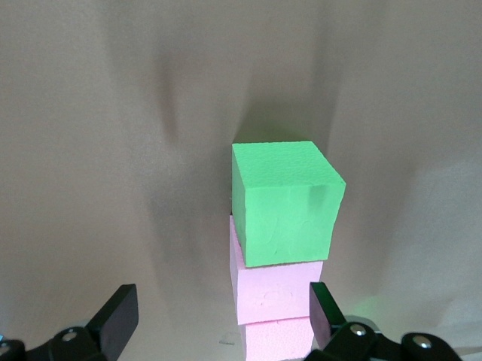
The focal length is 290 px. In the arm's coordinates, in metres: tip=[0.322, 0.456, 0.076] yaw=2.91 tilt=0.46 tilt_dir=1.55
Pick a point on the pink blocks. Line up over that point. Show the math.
Pink blocks: pixel (276, 289)
Spot straight below the gripper: (217, 202)
Offset right in the image ~ 0.035 m
Offset up in the image ~ -0.029 m
Image right, in the arm's axes = (cos(yaw), sin(yaw)) = (cos(2.91), sin(2.91)) = (-0.973, 0.230)
Image up, in the arm's axes = (-sin(yaw), cos(yaw)) = (-0.230, -0.973)
Move = offset right * image right + offset up * image up = 0.035 * (-0.973, 0.230) + (-0.029) * (-0.230, -0.973) = (-0.027, 0.036) m
Target = tip + move = (0.322, 0.456) + (-0.027, 0.036) = (0.295, 0.492) m
Length of the move = sqrt((-0.027)**2 + 0.036**2) = 0.045 m
Already lined up (within 0.02 m)? 0.045 >= 0.02, so no
